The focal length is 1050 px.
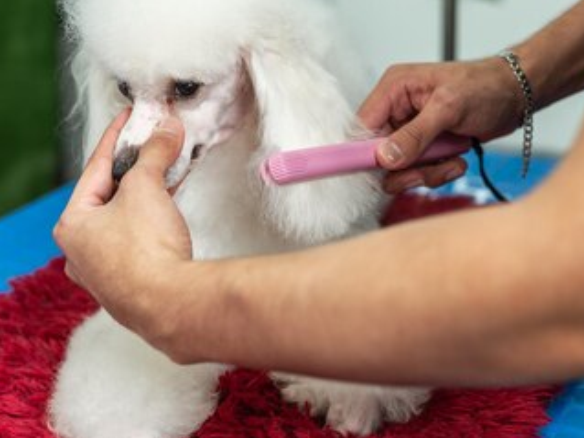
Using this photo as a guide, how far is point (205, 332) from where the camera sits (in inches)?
19.6

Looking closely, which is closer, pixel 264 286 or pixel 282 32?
pixel 264 286

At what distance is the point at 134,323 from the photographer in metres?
0.55

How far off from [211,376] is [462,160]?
0.95ft

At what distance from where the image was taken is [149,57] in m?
0.79

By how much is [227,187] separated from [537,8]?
1.31 metres

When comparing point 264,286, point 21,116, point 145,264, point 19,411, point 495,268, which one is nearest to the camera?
point 495,268

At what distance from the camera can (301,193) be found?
797 mm

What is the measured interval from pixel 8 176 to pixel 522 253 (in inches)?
82.0

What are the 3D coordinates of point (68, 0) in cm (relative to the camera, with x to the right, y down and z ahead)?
(-19, -18, 88)

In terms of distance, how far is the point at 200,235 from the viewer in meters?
0.85

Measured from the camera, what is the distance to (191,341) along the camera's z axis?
0.51m

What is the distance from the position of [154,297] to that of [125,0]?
0.33 meters

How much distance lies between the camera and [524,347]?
15.7 inches

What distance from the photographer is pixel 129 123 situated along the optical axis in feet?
2.62

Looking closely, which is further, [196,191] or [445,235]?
[196,191]

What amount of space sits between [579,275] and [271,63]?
48 centimetres

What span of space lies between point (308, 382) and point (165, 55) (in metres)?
0.27

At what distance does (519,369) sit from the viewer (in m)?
0.41

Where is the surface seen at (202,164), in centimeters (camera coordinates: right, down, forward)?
(-7, -5, 87)

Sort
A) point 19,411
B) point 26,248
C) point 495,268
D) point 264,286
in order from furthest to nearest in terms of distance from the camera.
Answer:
1. point 26,248
2. point 19,411
3. point 264,286
4. point 495,268

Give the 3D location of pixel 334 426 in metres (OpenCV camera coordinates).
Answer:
(0.03, 0.15, 0.76)

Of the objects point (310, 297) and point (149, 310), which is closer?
point (310, 297)
